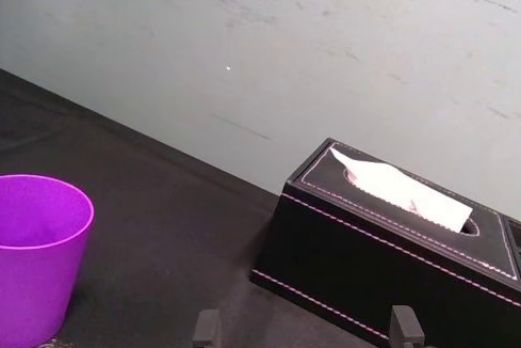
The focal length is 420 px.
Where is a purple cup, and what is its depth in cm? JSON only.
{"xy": [20, 227], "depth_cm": 24.1}
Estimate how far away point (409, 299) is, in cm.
29.9
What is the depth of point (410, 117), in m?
0.66
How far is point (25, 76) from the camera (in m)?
0.86
